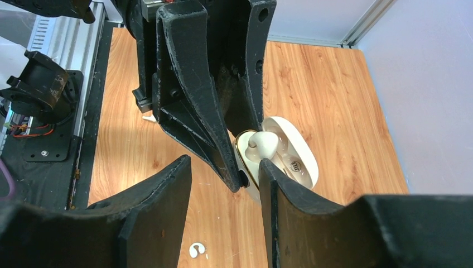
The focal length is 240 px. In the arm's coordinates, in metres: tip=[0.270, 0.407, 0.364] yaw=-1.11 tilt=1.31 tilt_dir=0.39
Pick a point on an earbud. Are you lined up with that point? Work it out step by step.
Earbud: pixel (263, 142)
Going straight down, the gripper lands at: (221, 166)
Offset right in the image ≈ 0.021 m
Offset up in the image ≈ 0.009 m
Image right, in the arm's axes = (cos(yaw), sin(yaw)) = (cos(-1.11), sin(-1.11)) = (0.445, -0.896)
Image up, in the arm's axes = (-sin(yaw), cos(yaw)) = (0.896, 0.445)
Move = offset right × image right + offset up × image up = 0.021 × (0.445, -0.896) + 0.009 × (0.896, 0.445) = (0.017, -0.015) m
Goal = tip + move = (0.270, 0.407) + (0.017, -0.015) = (0.287, 0.392) m
Length of the move = √(0.017² + (-0.015)²) = 0.023 m
Lined up (within 0.02 m)? 0.023 ≥ 0.02, so no
